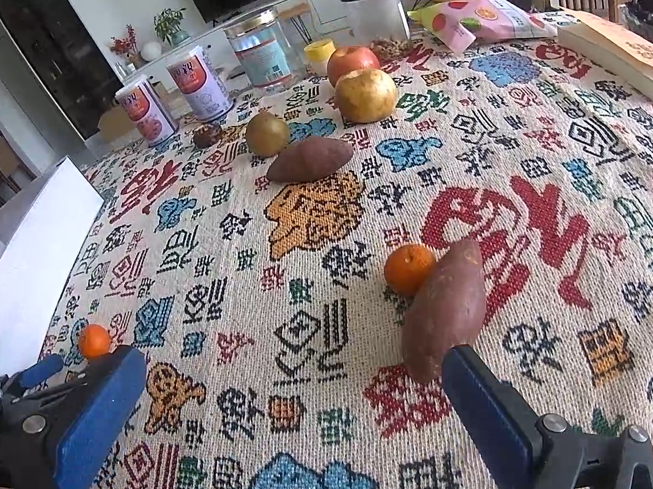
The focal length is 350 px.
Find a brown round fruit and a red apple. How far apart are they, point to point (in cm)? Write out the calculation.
Brown round fruit: pixel (267, 133), depth ≈ 35.0 cm
Red apple: pixel (352, 61), depth ≈ 36.7 cm
Offset in the image plane ≈ 13.9 cm
Depth offset = 36.7 - 35.0 = 1.7 cm
Total distance = √(offset in the image plane² + depth offset²) = √(13.9² + 1.7²) = 14.0 cm
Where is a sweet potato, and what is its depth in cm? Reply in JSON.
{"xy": [446, 310], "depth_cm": 15.1}
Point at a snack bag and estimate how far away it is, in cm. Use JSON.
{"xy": [485, 19], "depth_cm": 34.9}
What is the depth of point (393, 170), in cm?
28.4
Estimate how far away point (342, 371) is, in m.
0.191
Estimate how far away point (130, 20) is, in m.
2.339
